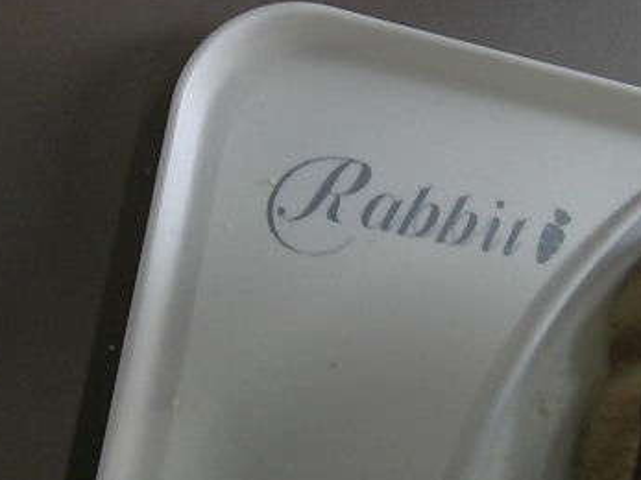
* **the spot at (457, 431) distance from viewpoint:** 23.1 centimetres
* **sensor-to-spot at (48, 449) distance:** 20.8 centimetres
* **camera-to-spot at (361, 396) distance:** 22.4 centimetres
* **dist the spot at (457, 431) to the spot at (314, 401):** 4.0 centimetres
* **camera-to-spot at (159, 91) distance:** 22.2 centimetres
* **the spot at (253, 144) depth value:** 22.3 centimetres
